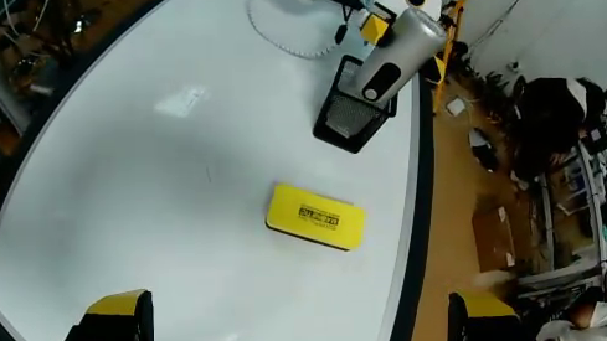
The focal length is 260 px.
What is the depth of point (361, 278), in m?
0.294
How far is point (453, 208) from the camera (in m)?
1.371
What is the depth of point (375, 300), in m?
0.287
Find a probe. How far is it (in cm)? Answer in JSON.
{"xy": [392, 66], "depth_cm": 22.5}
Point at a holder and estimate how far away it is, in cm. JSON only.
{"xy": [346, 117], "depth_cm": 30.7}
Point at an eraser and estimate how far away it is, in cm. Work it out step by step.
Pixel: (315, 218)
Edges: (269, 203), (363, 232)
Apparent size = √((363 - 269)² + (232 - 203)²) = 98 px
Physical size ≈ 11.0 cm
Depth = focal length × physical size / apparent size = 260 × 11.0 / 98 = 29.2 cm
